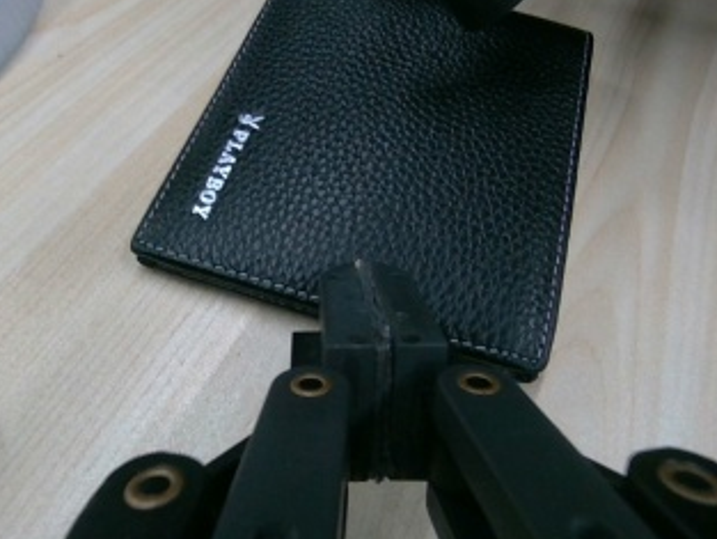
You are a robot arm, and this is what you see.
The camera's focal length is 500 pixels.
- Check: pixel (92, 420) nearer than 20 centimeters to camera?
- Yes
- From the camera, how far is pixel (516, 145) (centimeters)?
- ~13.7 centimeters
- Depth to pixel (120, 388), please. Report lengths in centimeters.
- ~10.6 centimeters
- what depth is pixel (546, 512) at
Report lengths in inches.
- ~1.9 inches
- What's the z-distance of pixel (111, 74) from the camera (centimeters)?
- ~15.2 centimeters
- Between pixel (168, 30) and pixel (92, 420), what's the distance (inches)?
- ~5.1 inches
